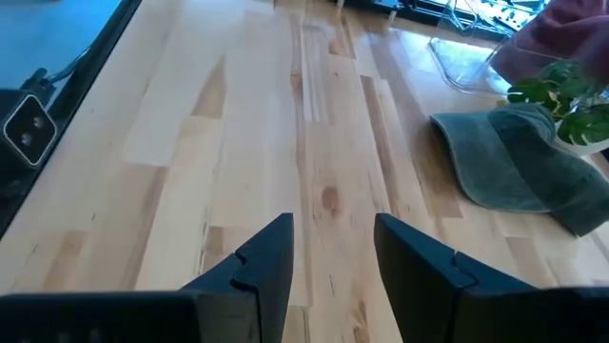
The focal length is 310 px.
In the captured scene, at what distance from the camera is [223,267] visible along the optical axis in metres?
0.066

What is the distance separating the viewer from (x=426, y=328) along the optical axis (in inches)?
2.77

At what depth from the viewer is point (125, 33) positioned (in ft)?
1.296

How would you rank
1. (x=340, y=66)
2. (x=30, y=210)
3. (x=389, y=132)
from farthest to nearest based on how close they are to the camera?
1. (x=340, y=66)
2. (x=389, y=132)
3. (x=30, y=210)

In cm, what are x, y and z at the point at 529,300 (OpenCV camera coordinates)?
(3.1, 1.8, 4.3)

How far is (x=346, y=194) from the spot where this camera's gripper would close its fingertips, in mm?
212

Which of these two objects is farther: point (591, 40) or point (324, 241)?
point (591, 40)

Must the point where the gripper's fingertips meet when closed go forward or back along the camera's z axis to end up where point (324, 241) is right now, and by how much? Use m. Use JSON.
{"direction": "forward", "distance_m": 0.172}

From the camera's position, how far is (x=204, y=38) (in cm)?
42.9

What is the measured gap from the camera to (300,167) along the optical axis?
1.072ft

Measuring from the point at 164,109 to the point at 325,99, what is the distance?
197 millimetres

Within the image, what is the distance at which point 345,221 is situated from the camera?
11.75 inches

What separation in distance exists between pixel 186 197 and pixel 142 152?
66 millimetres

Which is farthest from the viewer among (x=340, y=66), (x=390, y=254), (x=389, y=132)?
(x=340, y=66)

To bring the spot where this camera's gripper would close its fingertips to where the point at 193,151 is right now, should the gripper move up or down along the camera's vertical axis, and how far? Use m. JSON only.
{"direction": "up", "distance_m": 0.040}

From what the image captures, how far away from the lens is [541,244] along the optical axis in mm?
340

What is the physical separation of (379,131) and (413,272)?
1.091ft

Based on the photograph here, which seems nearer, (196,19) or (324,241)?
(324,241)

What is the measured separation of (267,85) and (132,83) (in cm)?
15.6

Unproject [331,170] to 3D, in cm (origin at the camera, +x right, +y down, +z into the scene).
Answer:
(2.5, -0.3, 33.4)

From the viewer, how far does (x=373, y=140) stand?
379 millimetres

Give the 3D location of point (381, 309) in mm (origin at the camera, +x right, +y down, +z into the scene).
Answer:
(61, 114, 257)

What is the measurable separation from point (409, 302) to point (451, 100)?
472mm

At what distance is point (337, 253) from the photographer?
0.277 m

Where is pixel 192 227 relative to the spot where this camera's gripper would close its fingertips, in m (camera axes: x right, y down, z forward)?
(-0.108, 0.027, 0.151)

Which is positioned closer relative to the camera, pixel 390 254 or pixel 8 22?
pixel 390 254

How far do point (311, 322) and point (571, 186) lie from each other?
0.317 meters
